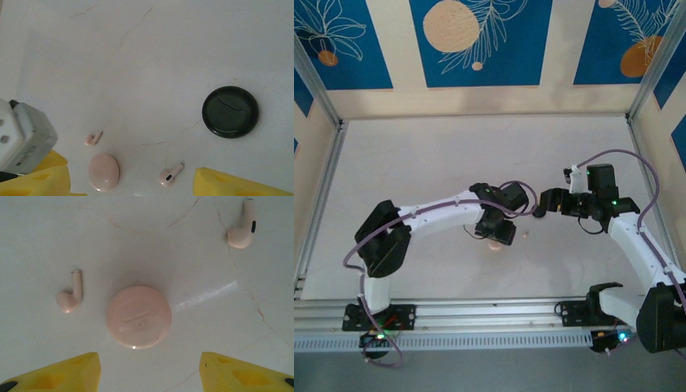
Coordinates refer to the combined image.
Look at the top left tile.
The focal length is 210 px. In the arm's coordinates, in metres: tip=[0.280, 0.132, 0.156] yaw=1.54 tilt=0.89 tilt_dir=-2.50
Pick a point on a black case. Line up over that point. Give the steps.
Black case: pixel (230, 111)
Where the gripper would land: (219, 157)
Gap right in the picture ≈ 0.018 m
Gap up in the picture ≈ 0.042 m
Picture right, in the arm's axes = (cos(yaw), sin(yaw)) = (cos(1.54), sin(1.54)) = (0.031, 1.000)
Picture up, in the arm's axes = (-sin(yaw), cos(yaw)) = (-1.000, 0.031)
Move = gap right * picture right + gap up * picture up = 0.018 * (0.031, 1.000) + 0.042 * (-1.000, 0.031) = (-0.041, 0.019) m
New position = tip + move = (0.280, 0.132) + (-0.041, 0.019) = (0.239, 0.151) m
Distance to move = sqrt((-0.041)^2 + 0.019^2) = 0.045 m
Already lined up (within 0.02 m)? 0.045 >= 0.02, so no
